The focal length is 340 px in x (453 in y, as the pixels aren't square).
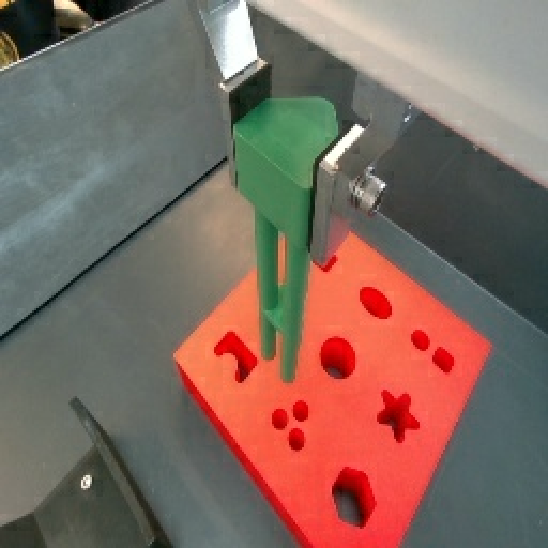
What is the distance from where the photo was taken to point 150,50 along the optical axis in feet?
1.642

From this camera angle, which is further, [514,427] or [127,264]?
[127,264]

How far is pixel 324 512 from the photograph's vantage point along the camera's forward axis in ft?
0.862

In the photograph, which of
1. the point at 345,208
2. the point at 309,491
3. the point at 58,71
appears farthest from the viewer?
the point at 58,71

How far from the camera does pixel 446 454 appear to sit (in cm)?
33.1

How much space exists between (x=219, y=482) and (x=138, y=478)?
8.0cm

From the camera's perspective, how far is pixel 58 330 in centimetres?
40.0

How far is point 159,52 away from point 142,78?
0.145 feet

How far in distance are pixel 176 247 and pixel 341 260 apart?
22.4 centimetres

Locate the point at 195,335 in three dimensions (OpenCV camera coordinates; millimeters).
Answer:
(-73, 47, 341)

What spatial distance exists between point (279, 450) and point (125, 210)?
0.330 metres

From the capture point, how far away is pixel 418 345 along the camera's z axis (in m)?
0.349

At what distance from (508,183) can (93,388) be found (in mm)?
493

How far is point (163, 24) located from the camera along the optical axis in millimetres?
513

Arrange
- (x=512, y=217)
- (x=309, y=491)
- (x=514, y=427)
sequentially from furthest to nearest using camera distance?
(x=512, y=217)
(x=514, y=427)
(x=309, y=491)

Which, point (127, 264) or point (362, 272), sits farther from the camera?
point (127, 264)

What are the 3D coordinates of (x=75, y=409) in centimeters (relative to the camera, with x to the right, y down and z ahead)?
(-16.4, 8.7, 28.3)

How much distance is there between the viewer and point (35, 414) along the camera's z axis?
1.155 feet

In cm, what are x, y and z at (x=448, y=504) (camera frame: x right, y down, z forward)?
(16.9, 16.2, 31.0)

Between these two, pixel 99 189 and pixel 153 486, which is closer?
pixel 153 486

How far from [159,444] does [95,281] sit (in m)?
0.195

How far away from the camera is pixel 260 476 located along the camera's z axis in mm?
281

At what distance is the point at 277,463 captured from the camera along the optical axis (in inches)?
11.07
